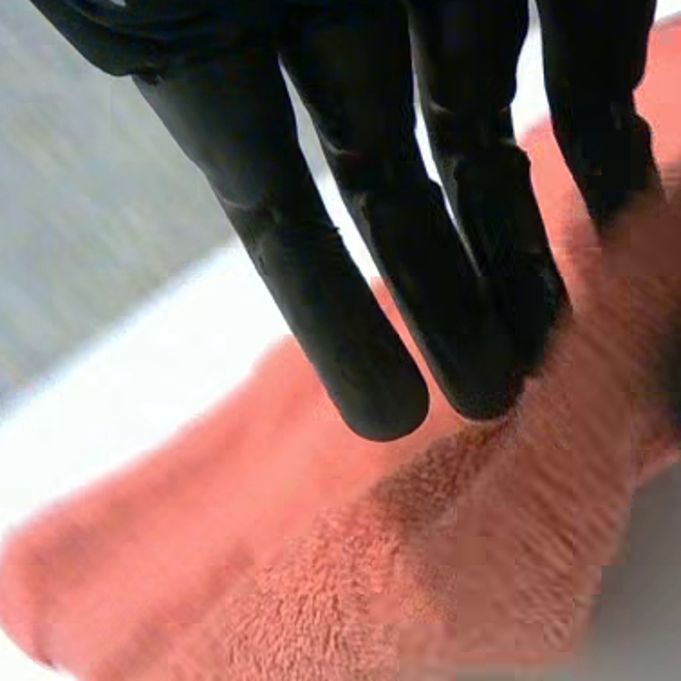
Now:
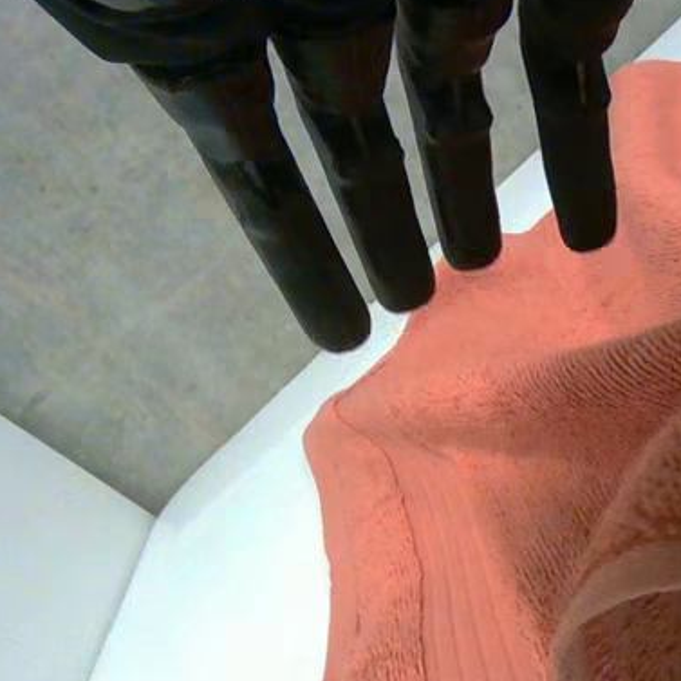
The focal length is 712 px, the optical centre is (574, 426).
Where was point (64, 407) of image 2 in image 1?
out of view
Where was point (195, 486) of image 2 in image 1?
[1, 422]
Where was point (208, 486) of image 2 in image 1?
[14, 424]
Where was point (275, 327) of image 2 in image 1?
[100, 274]
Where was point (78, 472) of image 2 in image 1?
out of view
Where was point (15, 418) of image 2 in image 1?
out of view
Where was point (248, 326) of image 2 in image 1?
[70, 269]
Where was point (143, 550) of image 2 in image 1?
out of view
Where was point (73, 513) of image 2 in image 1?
out of view
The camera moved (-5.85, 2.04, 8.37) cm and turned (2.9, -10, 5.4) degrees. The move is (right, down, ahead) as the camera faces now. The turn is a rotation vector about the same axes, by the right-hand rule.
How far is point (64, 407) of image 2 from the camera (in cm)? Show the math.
Same point in image 1: out of view, so can't triangulate
Depth ≈ 62.5 cm
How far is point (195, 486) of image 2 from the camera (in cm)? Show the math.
Same point in image 1: (1, 422)
Lens distortion: too large to triangulate
Depth ≈ 63.9 cm
